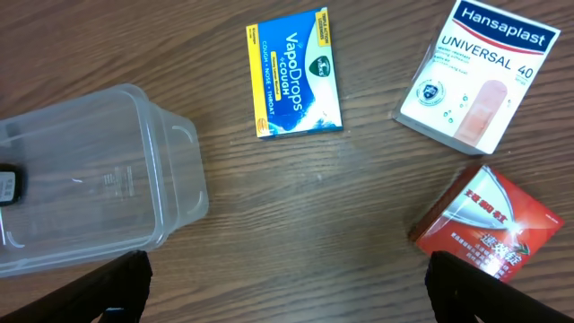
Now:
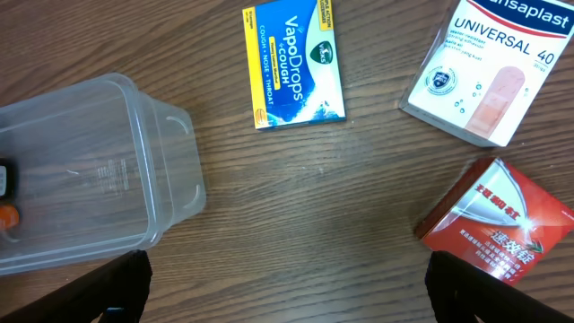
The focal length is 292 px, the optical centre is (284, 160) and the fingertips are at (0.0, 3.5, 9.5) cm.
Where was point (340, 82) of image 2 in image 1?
[337, 94]
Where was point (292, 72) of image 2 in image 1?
[292, 84]
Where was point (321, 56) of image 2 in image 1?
[319, 69]
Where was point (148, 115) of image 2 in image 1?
[157, 124]
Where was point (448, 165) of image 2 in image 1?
[440, 172]
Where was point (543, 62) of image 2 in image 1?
[523, 76]
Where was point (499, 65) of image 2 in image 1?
[483, 79]
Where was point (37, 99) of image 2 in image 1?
[49, 108]
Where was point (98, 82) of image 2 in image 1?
[110, 92]
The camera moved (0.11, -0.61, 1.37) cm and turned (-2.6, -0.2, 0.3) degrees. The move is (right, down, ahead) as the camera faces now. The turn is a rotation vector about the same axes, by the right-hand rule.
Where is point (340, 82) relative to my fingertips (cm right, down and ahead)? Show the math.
Same point in image 1: (337, 94)
Lens distortion: small
With the camera's turn undone = (337, 94) rotated by (2.6, 0.2, -0.3) degrees = (338, 80)
Disparity in x = 338 − 340 = -2 px, too small to triangulate
Depth by eye ≈ 24.6 cm
Right of the camera = (x − centre x) × depth / focal length = (340 − 284) × 24.6 / 292 = 4.7 cm
Down from the camera = (y − centre y) × depth / focal length = (82 − 160) × 24.6 / 292 = -6.6 cm
Offset = (right, down, depth) − fingertips = (4.7, -6.6, 24.6) − (0.0, 3.5, 9.5) = (4.7, -10.1, 15.1) cm
Between the fingers? no
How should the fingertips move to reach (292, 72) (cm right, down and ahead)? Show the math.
Same point in image 1: (292, 84)
Lens distortion: small
With the camera's turn undone = (292, 84) rotated by (2.6, 0.2, -0.3) degrees = (293, 70)
Disparity in y = 70 − 72 = -2 px, too small to triangulate
Depth by eye ≈ 25.4 cm
Right of the camera = (x − centre x) × depth / focal length = (292 − 284) × 25.4 / 292 = 0.7 cm
Down from the camera = (y − centre y) × depth / focal length = (72 − 160) × 25.4 / 292 = -7.7 cm
Offset = (right, down, depth) − fingertips = (0.7, -7.7, 25.4) − (0.0, 3.5, 9.5) = (0.7, -11.2, 15.9) cm
Between the fingers? no
